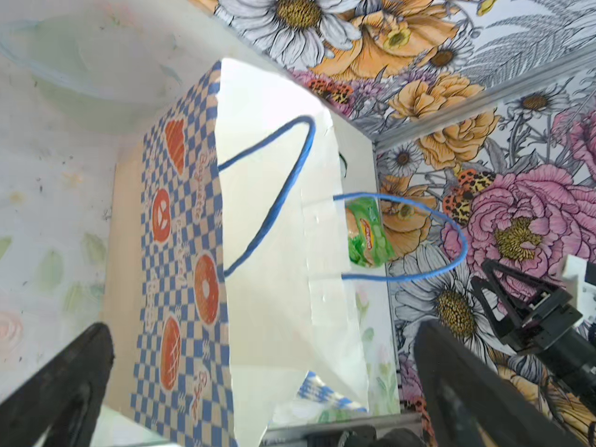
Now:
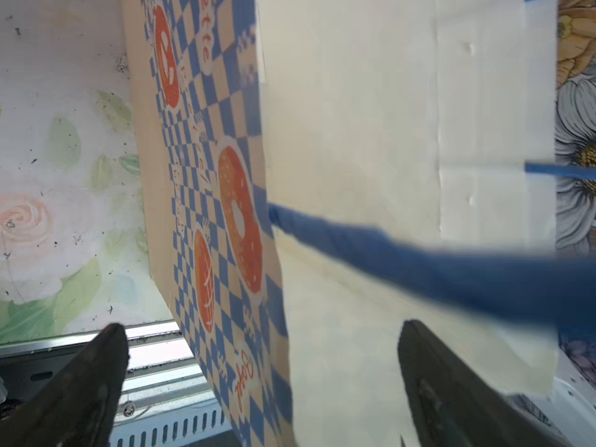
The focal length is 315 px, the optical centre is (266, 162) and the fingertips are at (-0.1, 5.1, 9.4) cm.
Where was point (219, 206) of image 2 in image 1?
[192, 290]
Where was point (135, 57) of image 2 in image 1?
[123, 210]
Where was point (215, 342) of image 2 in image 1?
[177, 389]
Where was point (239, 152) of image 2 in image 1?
[210, 255]
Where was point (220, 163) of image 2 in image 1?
[197, 265]
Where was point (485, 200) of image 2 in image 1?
[329, 297]
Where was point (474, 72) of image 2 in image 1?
[319, 231]
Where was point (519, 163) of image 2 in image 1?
[339, 275]
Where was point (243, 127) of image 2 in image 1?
[214, 243]
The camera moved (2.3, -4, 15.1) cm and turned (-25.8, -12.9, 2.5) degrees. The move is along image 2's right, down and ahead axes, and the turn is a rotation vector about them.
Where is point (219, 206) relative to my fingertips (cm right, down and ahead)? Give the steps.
Match in image 1: (192, 290)
Lens distortion: small, but non-square pixels can throw off triangulation
Estimated depth ≈ 12.9 cm
Right of the camera ≈ -1.9 cm
Down from the camera ≈ 1.6 cm
Offset = (right, down, depth) - fingertips = (-1.9, 1.6, 12.9) - (-0.1, 5.1, 9.4) = (-1.8, -3.5, 3.5) cm
If I closed now, would that point be between the fingertips? no
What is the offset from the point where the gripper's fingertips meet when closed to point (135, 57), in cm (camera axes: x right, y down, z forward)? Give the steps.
Match in image 1: (123, 210)
Lens distortion: small
With the camera's turn undone = (123, 210) rotated by (25.8, 12.9, -2.5) degrees = (199, 71)
Parallax in x = 199 - 135 = 64 px
Pixels from centre = 199 - 266 = -67 px
Depth = (focal length · move right - pixels from centre · move ahead) / parallax = (315 · 2.3 - (-67) · 15.1) / 64 = (724.5 - (-1011.7)) / 64 = 1736.2 / 64 = 27.1 cm
Right of the camera ≈ -11.2 cm
Down from the camera ≈ -8.5 cm
Offset = (right, down, depth) - fingertips = (-11.2, -8.5, 27.1) - (-0.1, 5.1, 9.4) = (-11.1, -13.6, 17.7) cm
If I closed now, would that point be between the fingertips? no
